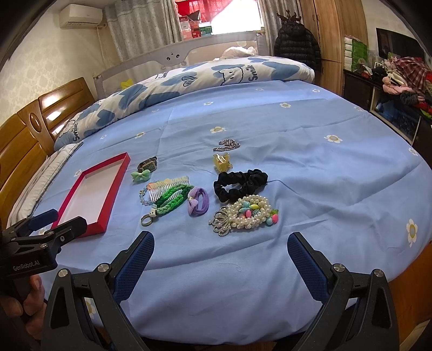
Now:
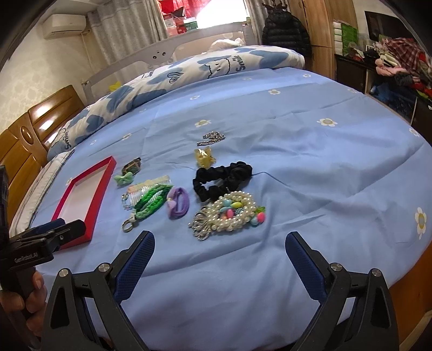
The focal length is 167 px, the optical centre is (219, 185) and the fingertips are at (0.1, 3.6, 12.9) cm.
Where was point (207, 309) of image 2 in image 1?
[226, 297]
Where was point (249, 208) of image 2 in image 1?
[266, 210]
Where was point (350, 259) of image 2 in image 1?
[347, 260]
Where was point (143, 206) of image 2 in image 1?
[163, 202]
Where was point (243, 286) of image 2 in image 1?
[258, 277]
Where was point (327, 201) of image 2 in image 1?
[330, 208]
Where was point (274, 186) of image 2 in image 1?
[285, 193]
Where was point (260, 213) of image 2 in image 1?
[274, 215]
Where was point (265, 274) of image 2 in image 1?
[277, 267]
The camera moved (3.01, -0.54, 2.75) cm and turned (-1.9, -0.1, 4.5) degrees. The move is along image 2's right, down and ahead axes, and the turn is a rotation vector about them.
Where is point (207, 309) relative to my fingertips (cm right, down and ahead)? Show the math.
Match in image 1: (226, 297)
Lens distortion: too large to triangulate
Depth: about 13.4 cm
Right of the camera: about -1.2 cm
Down from the camera: about 12.5 cm
From the fingertips = (right, down, depth) - fingertips = (-1.2, 12.5, 13.4) - (0.1, 3.6, 12.9) = (-1.3, 8.9, 0.5) cm
Between the fingers? no
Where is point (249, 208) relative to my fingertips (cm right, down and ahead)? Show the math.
Match in image 1: (266, 210)
Lens distortion: too large to triangulate
Depth: about 19.1 cm
Right of the camera: about 3.5 cm
Down from the camera: about 2.8 cm
From the fingertips = (right, down, depth) - fingertips = (3.5, 2.8, 19.1) - (0.1, 3.6, 12.9) = (3.4, -0.8, 6.2) cm
Between the fingers? no
